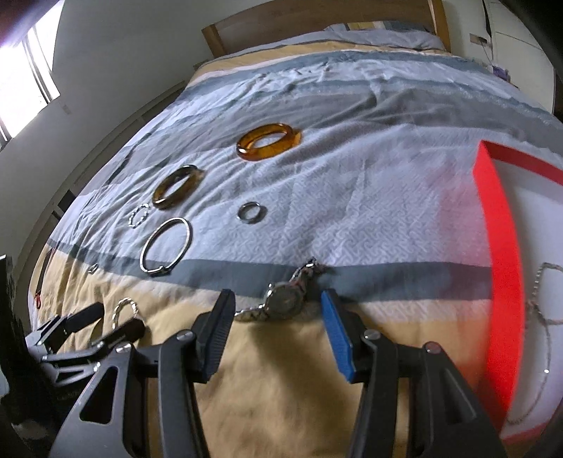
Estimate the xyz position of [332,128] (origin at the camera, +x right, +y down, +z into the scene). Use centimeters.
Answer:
(6.4, -12.9, 22.8)

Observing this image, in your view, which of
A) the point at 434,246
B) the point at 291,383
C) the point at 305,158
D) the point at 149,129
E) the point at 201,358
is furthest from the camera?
the point at 149,129

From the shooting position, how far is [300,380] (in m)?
0.09

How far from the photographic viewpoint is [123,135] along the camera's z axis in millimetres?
1143

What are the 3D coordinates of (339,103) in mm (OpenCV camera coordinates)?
(94, -207, 279)

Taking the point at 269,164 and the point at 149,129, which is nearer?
the point at 269,164

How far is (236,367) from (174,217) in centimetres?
17.3

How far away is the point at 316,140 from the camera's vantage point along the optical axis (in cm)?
22.1

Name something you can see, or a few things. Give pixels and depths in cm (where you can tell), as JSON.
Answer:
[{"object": "red box", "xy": [499, 246]}, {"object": "silver watch", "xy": [285, 299], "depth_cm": 12.2}, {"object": "chain", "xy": [538, 282]}]

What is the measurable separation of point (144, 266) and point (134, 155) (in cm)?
48.0

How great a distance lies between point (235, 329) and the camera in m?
0.12

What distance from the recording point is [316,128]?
240 mm

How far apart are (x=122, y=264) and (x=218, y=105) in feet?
1.53

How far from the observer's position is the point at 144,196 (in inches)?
11.09

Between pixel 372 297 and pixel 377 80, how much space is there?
0.45 m

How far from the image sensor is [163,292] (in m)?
0.16

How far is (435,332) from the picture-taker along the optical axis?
0.08m

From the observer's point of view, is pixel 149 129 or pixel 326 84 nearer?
pixel 326 84
